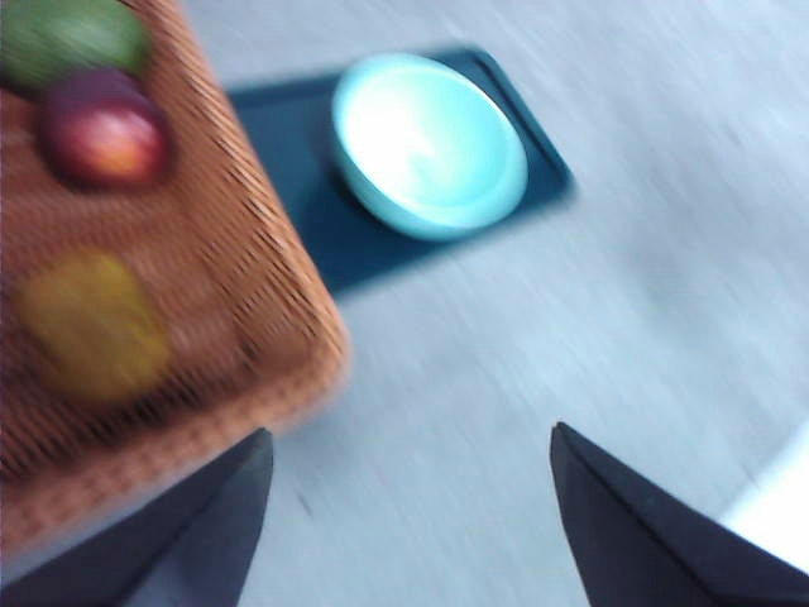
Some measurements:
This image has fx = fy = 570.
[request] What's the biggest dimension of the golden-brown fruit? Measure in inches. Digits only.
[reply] 2.6
